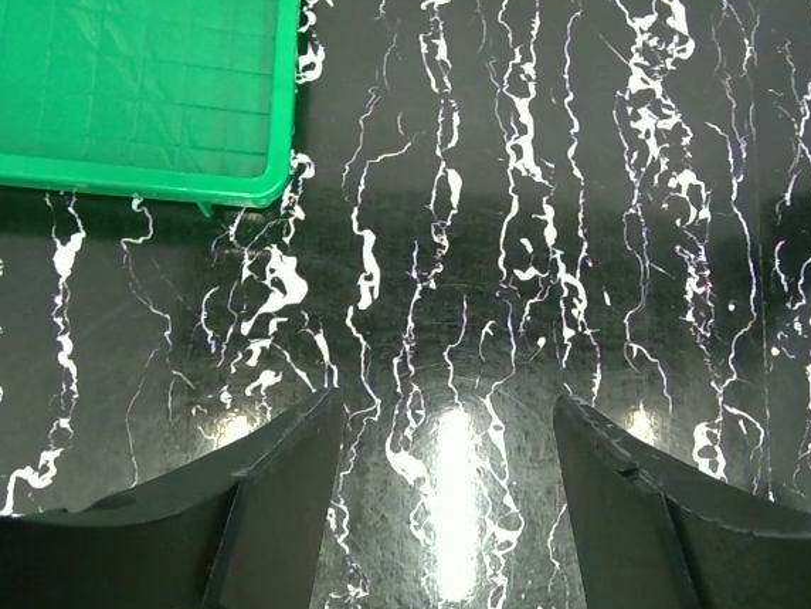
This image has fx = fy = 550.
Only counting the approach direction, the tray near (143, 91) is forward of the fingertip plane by 0.253 metres.
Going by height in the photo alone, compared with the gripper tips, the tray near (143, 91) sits higher.
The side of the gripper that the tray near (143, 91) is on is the left.
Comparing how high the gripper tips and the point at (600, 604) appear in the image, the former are higher.
